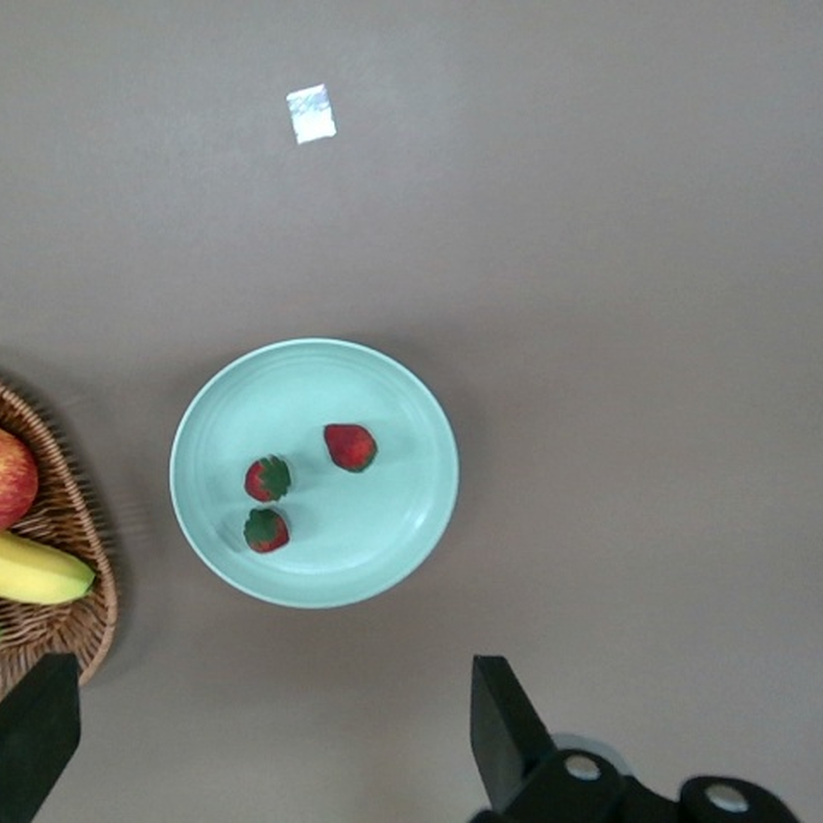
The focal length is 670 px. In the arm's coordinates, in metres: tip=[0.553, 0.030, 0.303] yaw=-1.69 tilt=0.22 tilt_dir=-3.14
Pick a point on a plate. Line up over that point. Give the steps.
Plate: pixel (280, 400)
Going straight down, the gripper lands at: (290, 377)
Gap right in the picture ≈ -0.008 m
Gap up in the picture ≈ -0.016 m
Picture right, in the arm's axes = (cos(yaw), sin(yaw)) = (cos(-1.69), sin(-1.69)) = (-0.119, -0.993)
Picture up, in the arm's axes = (-sin(yaw), cos(yaw)) = (0.993, -0.119)
Move = gap right * picture right + gap up * picture up = -0.008 * (-0.119, -0.993) + (-0.016) * (0.993, -0.119) = (-0.015, 0.010) m
Target = tip + move = (0.553, 0.030) + (-0.015, 0.010) = (0.538, 0.040) m
Distance to move = sqrt((-0.015)^2 + 0.010^2) = 0.018 m
Lined up before the move (within 0.02 m)? 0.018 < 0.02, so yes
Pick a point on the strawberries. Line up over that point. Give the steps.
Strawberries: pixel (266, 530)
Going straight down, the gripper lands at: (290, 377)
Gap right in the picture ≈ -0.021 m
Gap up in the picture ≈ -0.102 m
Picture right, in the arm's axes = (cos(yaw), sin(yaw)) = (cos(-1.69), sin(-1.69)) = (-0.119, -0.993)
Picture up, in the arm's axes = (-sin(yaw), cos(yaw)) = (0.993, -0.119)
Move = gap right * picture right + gap up * picture up = -0.021 * (-0.119, -0.993) + (-0.102) * (0.993, -0.119) = (-0.099, 0.033) m
Target = tip + move = (0.553, 0.030) + (-0.099, 0.033) = (0.454, 0.063) m
Distance to move = sqrt((-0.099)^2 + 0.033^2) = 0.104 m
Lined up before the move (within 0.02 m)? 0.104 >= 0.02, so no
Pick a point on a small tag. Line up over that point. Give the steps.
Small tag: pixel (312, 115)
Going straight down, the gripper lands at: (290, 377)
Gap right in the picture ≈ 0.019 m
Gap up in the picture ≈ 0.165 m
Picture right, in the arm's axes = (cos(yaw), sin(yaw)) = (cos(-1.69), sin(-1.69)) = (-0.119, -0.993)
Picture up, in the arm's axes = (-sin(yaw), cos(yaw)) = (0.993, -0.119)
Move = gap right * picture right + gap up * picture up = 0.019 * (-0.119, -0.993) + 0.165 * (0.993, -0.119) = (0.162, -0.039) m
Target = tip + move = (0.553, 0.030) + (0.162, -0.039) = (0.715, -0.009) m
Distance to move = sqrt(0.162^2 + (-0.039)^2) = 0.167 m
Lined up before the move (within 0.02 m)? 0.167 >= 0.02, so no
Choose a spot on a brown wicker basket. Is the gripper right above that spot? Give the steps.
Brown wicker basket: pixel (24, 412)
Going straight down, the gripper lands at: (290, 377)
Gap right in the picture ≈ -0.171 m
Gap up in the picture ≈ -0.010 m
Picture right, in the arm's axes = (cos(yaw), sin(yaw)) = (cos(-1.69), sin(-1.69)) = (-0.119, -0.993)
Picture up, in the arm's axes = (-sin(yaw), cos(yaw)) = (0.993, -0.119)
Move = gap right * picture right + gap up * picture up = -0.171 * (-0.119, -0.993) + (-0.010) * (0.993, -0.119) = (0.010, 0.171) m
Target = tip + move = (0.553, 0.030) + (0.010, 0.171) = (0.563, 0.201) m
Distance to move = sqrt(0.010^2 + 0.171^2) = 0.171 m
Lined up (within 0.02 m)? 0.171 >= 0.02, so no
